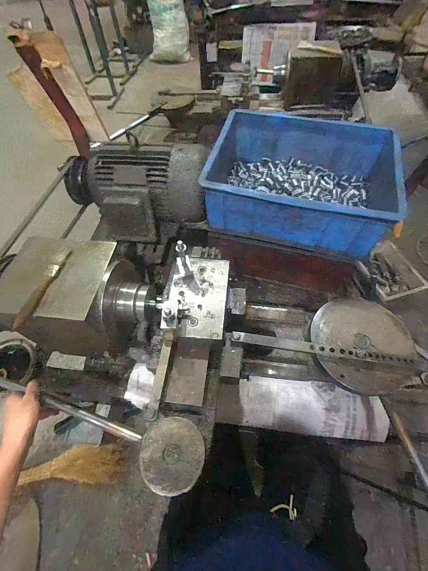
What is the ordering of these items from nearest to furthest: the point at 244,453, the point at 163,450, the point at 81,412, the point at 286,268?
the point at 163,450, the point at 81,412, the point at 244,453, the point at 286,268

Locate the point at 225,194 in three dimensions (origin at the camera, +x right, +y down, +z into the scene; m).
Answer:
(0.026, -0.198, 0.575)

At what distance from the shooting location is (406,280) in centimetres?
74.4

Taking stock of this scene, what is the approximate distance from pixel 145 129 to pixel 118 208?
2.772 feet

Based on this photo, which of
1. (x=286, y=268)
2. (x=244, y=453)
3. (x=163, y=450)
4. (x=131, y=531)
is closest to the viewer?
(x=163, y=450)

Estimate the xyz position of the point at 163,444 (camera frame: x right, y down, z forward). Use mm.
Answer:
(-79, 249, 413)

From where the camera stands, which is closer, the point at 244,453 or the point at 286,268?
the point at 244,453

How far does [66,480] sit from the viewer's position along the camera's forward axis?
1.117m

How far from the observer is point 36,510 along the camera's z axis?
1.068 m

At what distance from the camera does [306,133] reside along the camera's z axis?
0.723 meters

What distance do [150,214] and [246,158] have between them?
339 millimetres

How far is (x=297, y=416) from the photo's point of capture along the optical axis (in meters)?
0.576

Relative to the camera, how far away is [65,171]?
690 mm

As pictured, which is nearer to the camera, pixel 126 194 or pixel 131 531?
pixel 126 194

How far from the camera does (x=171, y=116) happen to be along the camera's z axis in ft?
3.855

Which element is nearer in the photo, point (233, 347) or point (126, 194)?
point (233, 347)

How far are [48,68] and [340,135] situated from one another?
76.0 centimetres

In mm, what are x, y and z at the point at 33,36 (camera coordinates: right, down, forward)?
(-420, -580, 613)

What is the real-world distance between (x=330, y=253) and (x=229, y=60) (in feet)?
7.669

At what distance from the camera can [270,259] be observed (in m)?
0.690

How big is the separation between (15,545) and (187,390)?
1206 mm

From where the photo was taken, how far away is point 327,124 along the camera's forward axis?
0.697m

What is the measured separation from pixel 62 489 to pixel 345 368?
1.286 meters
